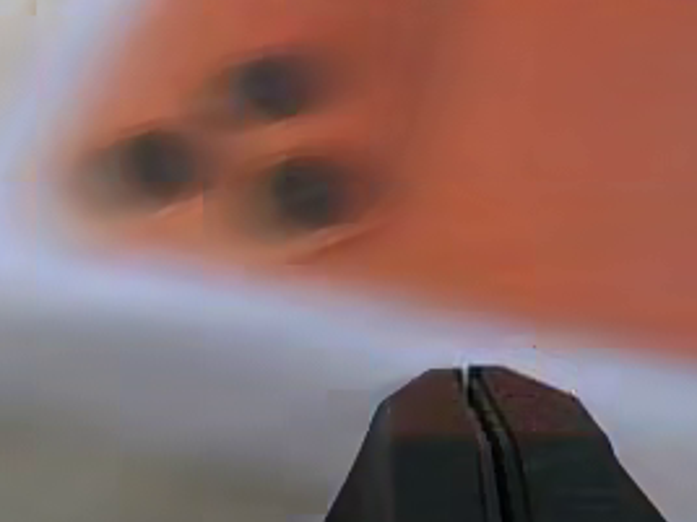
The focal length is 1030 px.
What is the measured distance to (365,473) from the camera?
77mm

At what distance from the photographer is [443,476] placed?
7.2cm

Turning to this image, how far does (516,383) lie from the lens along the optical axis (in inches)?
3.29

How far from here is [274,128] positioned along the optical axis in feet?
0.437

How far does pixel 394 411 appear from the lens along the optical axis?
0.267 feet

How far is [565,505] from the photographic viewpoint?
0.069 m

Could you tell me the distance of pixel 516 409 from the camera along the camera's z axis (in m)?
0.079
